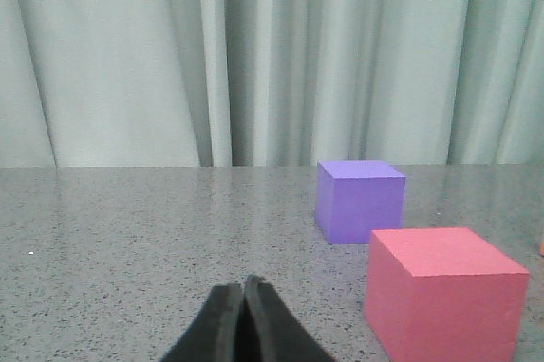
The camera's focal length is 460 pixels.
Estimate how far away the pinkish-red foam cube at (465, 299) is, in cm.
25.0
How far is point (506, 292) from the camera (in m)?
0.232
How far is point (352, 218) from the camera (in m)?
0.396
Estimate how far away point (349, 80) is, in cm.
63.8
